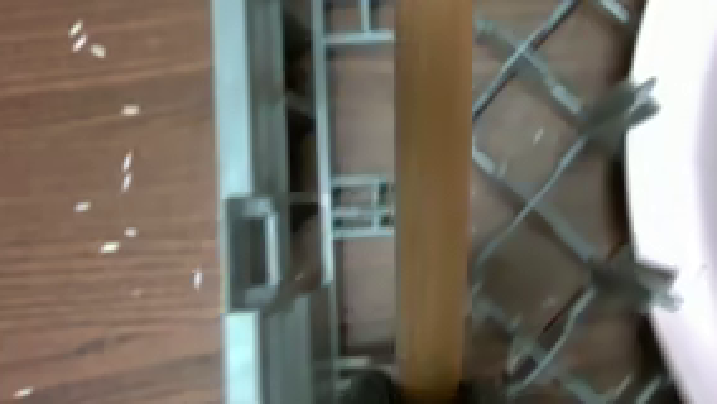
**How far from the camera would you say the surface at 253,367 is?**
21.8cm

**What's the distance from my viewpoint to the wooden stick at 432,46?**
8.1cm

**Which is farther from the spot the photo was taken from, the surface at 533,385 or the surface at 698,316?**
The surface at 533,385

**Checking: how far is the surface at 278,314 from my camera right now?**
23.6cm

**Is the separation between the surface at 180,301 and the camera under 14cm? Reply YES or NO.**
NO

**Report the depth value at the surface at 117,193.**
32.6cm

**What's the spatial distance between the surface at 539,281 and the wooden stick at 432,46?**
23.2cm

